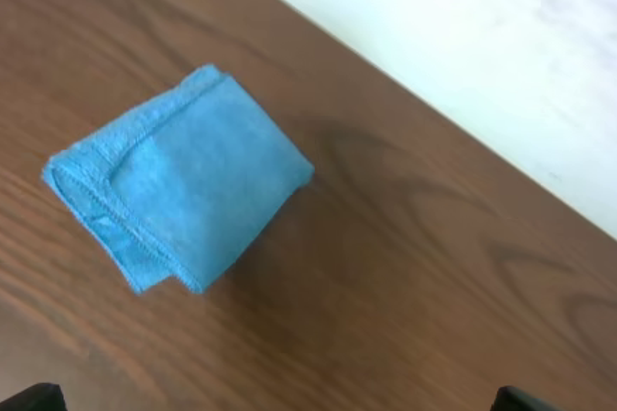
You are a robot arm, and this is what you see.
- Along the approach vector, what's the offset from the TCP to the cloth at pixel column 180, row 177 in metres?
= 0.202
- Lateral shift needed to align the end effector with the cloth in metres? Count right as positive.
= -0.058
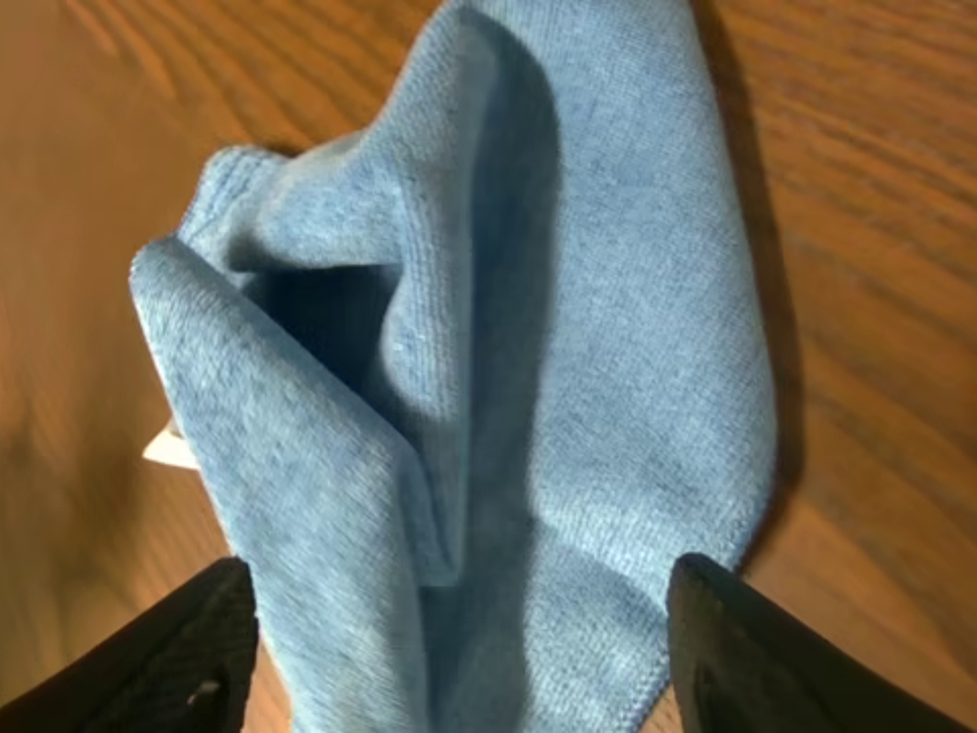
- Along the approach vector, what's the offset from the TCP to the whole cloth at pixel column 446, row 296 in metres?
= 0.093
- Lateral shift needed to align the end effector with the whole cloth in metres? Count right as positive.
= -0.002
